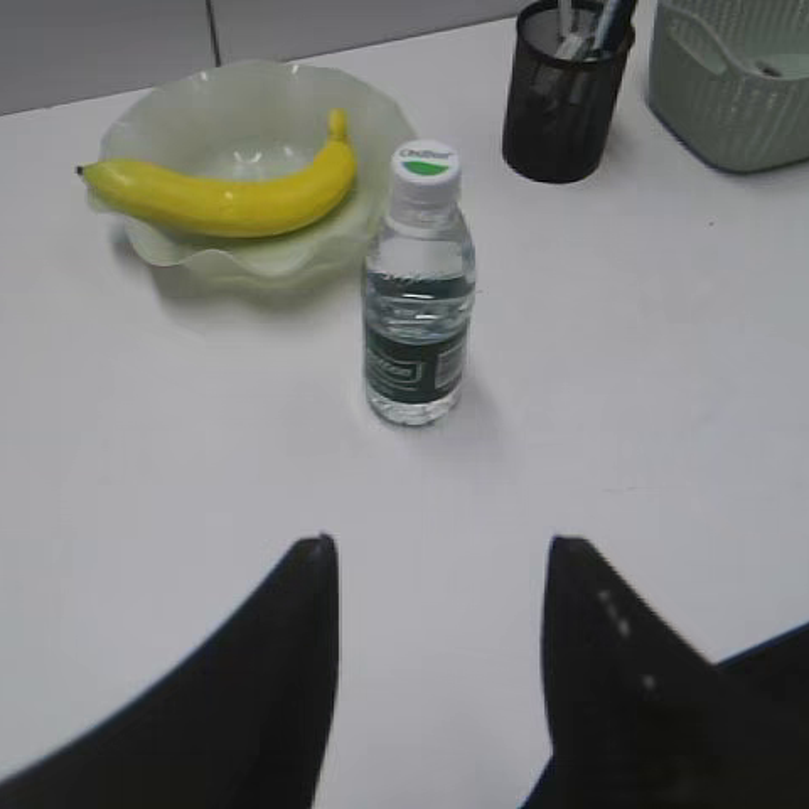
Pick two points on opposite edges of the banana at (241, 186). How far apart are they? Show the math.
Physical span ≈ 15.9 cm
Edge pixels: (123, 213), (355, 161)
Apparent span = √((355 − 123)² + (213 − 161)²) = 238 px
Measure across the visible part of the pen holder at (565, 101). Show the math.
Physical span ≈ 7.5 cm
Edge pixels: (510, 81), (613, 109)
Apparent span = √((613 − 510)² + (109 − 81)²) = 107 px
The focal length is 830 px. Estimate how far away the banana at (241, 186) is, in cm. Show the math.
Distance from the camera = focal length × physical span / apparent span = 830 × 15.9 / 238 = 55.4 cm
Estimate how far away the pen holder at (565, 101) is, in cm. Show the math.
Distance from the camera = focal length × physical span / apparent span = 830 × 7.5 / 107 = 58.2 cm
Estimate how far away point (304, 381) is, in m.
0.499
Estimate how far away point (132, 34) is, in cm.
64.5
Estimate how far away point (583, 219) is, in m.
0.595
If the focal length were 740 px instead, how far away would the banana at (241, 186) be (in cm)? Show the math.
Distance from the camera = focal length × physical span / apparent span = 740 × 15.9 / 238 = 49.4 cm
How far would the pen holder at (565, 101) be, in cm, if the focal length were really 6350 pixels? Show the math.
Distance from the camera = focal length × physical span / apparent span = 6350 × 7.5 / 107 = 445.1 cm
